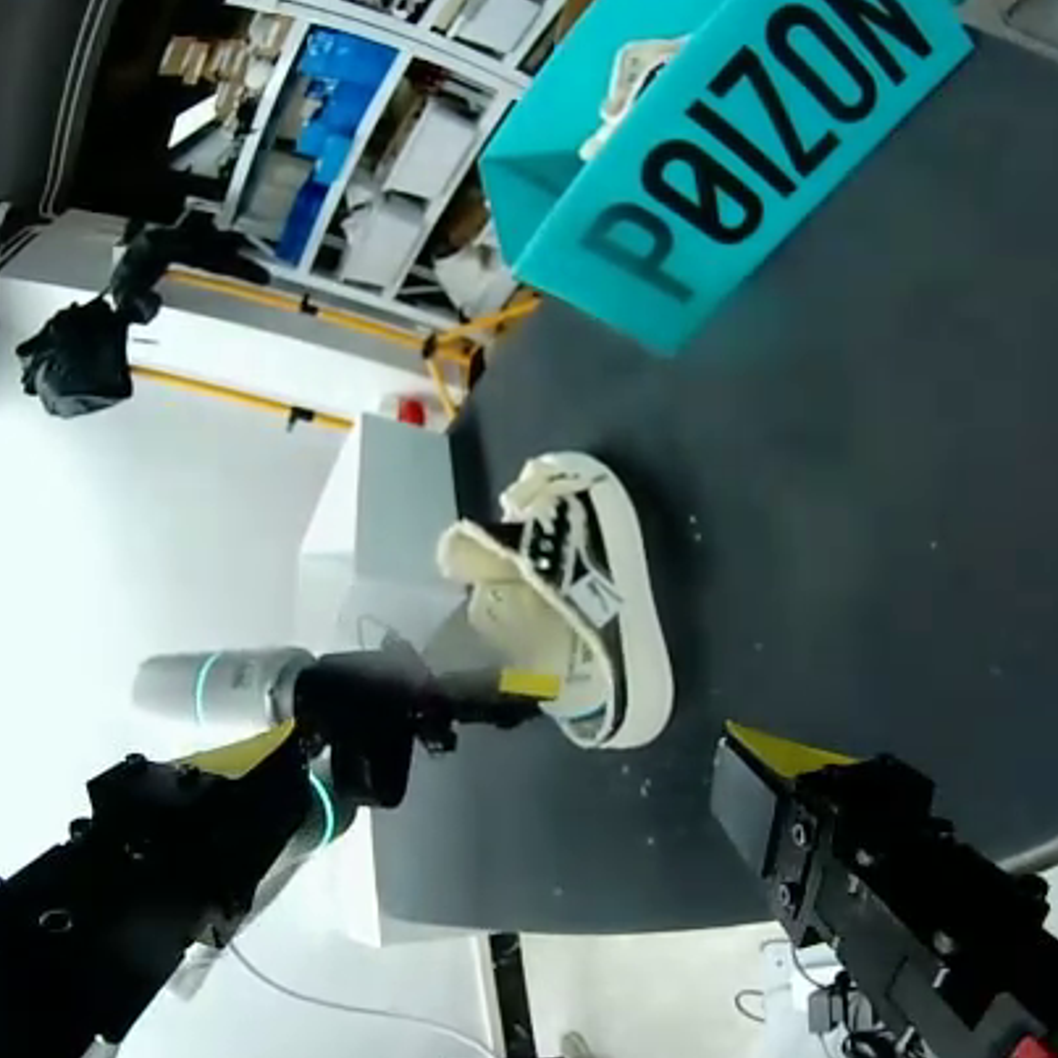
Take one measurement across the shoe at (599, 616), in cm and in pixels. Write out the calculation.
Real size: about 19.8 cm
Edges: (501, 499), (671, 703)
Size in the image = sqrt((671 - 501)^2 + (703 - 499)^2) = 266 px
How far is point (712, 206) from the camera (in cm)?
30.9
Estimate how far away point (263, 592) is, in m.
1.843
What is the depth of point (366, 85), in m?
1.535
